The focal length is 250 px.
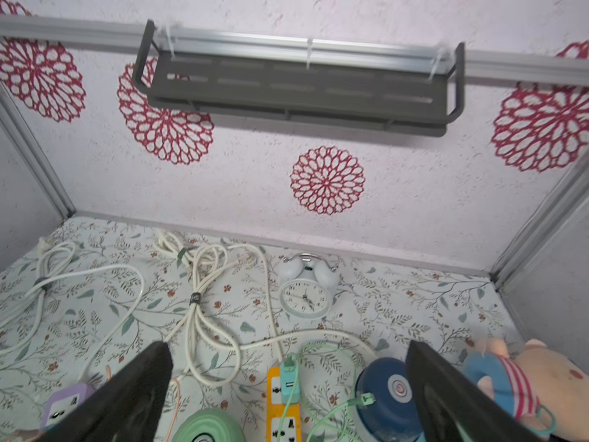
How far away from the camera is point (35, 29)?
0.434 meters

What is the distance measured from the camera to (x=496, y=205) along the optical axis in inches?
21.67

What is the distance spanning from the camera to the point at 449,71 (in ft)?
1.251

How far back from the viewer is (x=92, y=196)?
0.693 meters

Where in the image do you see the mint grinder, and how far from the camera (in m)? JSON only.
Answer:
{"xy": [206, 424], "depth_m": 0.287}

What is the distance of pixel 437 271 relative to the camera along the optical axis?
24.35 inches

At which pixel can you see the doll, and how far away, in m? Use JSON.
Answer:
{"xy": [558, 395], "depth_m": 0.352}

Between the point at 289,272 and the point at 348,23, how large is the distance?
1.275 feet

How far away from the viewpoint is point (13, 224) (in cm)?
60.6

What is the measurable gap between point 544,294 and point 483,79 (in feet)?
1.383

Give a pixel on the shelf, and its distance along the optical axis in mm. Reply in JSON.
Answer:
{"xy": [298, 87], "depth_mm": 399}

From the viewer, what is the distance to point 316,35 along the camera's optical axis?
403 mm

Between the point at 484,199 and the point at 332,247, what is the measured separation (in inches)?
13.95

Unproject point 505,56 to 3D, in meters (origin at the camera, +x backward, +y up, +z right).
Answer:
(-0.386, 0.238, 0.328)

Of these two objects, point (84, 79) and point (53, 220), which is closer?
point (84, 79)

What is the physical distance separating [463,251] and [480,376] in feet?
1.070

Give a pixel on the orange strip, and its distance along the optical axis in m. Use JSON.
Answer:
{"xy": [282, 424], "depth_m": 0.359}

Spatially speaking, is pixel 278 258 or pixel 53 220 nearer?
pixel 278 258

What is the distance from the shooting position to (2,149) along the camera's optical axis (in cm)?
56.4

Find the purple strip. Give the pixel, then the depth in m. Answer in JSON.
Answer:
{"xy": [66, 402], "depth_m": 0.380}

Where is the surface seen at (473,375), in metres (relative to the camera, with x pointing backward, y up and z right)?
(-0.392, -0.223, 0.278)

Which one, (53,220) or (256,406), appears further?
(53,220)

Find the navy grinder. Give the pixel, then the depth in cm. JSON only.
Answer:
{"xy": [385, 395], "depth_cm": 31.6}
